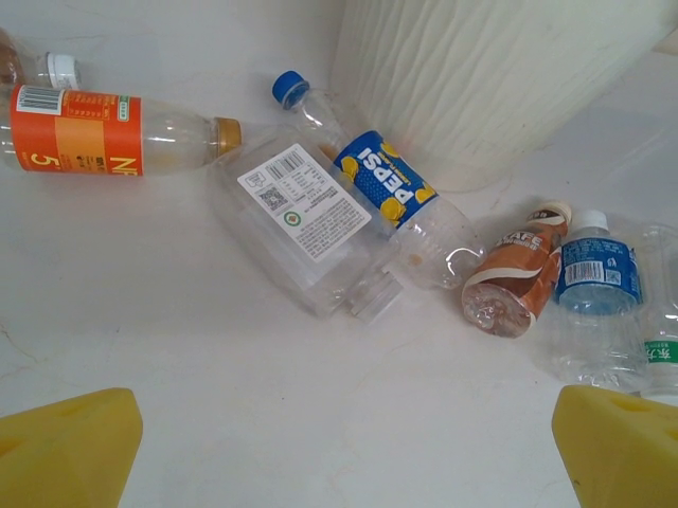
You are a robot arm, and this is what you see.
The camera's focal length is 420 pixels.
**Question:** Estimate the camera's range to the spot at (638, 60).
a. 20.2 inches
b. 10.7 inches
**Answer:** b.

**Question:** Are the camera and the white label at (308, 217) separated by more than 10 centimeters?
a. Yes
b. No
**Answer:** a.

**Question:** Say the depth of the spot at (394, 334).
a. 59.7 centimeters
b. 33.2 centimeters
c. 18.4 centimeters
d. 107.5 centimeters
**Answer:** b.

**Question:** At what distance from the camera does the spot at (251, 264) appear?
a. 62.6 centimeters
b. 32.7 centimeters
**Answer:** b.

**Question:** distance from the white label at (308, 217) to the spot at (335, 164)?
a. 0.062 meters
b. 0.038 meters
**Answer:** a.

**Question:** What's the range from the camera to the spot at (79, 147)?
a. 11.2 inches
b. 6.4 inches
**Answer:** a.

